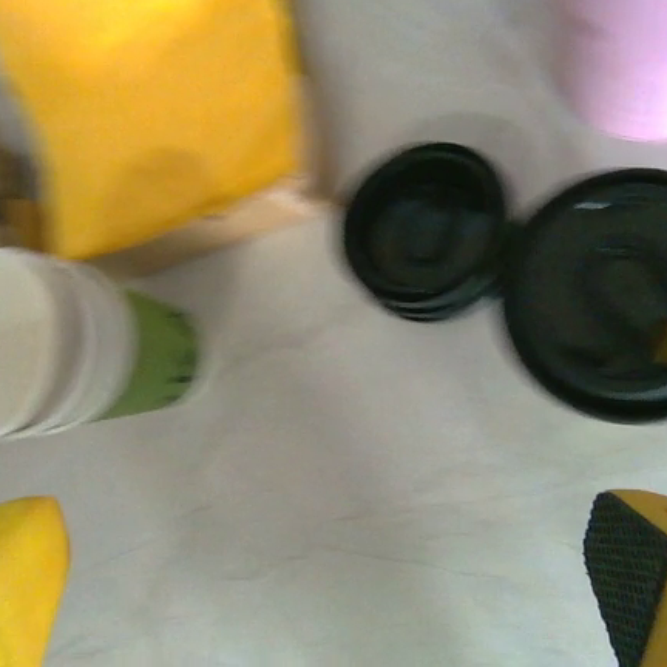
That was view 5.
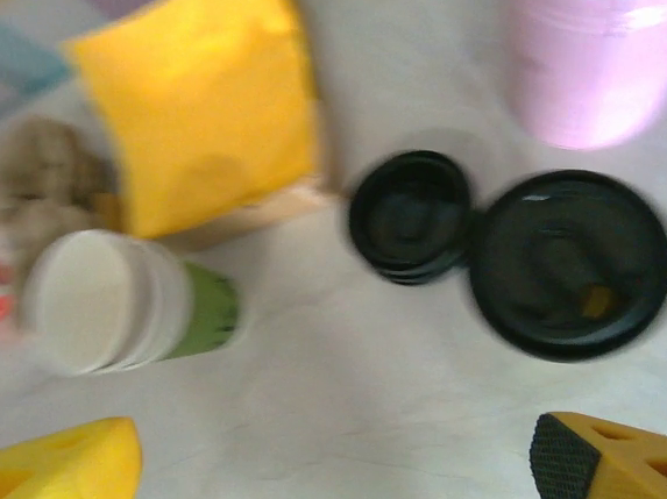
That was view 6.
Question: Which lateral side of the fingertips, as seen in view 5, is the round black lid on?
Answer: right

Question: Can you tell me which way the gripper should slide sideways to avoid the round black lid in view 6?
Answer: left

